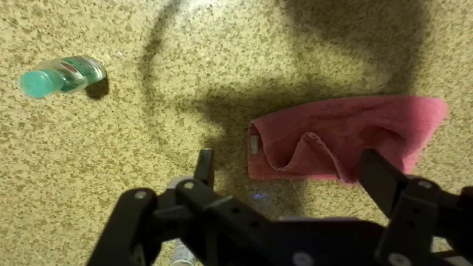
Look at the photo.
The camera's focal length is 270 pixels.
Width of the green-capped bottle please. 0.036 meters
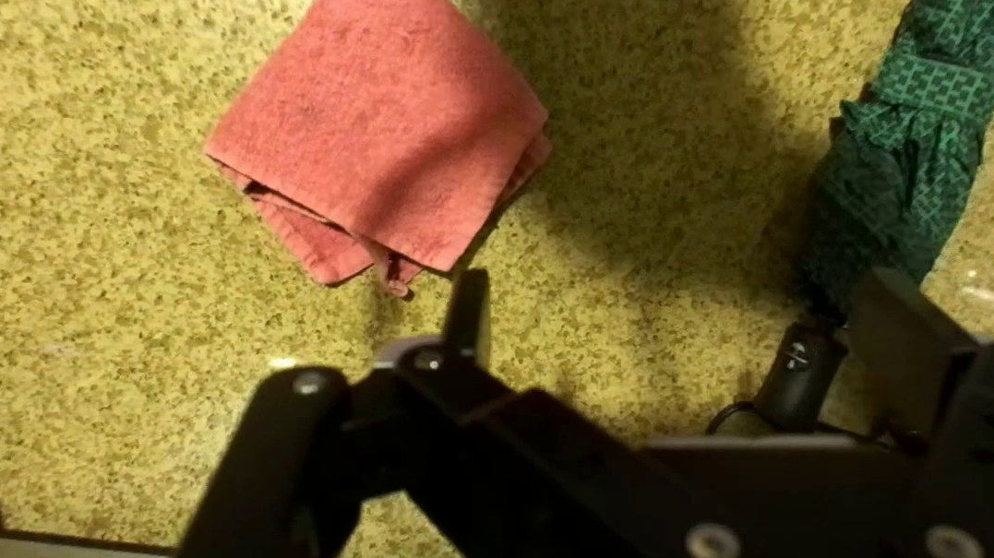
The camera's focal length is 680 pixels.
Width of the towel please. 0.156 meters
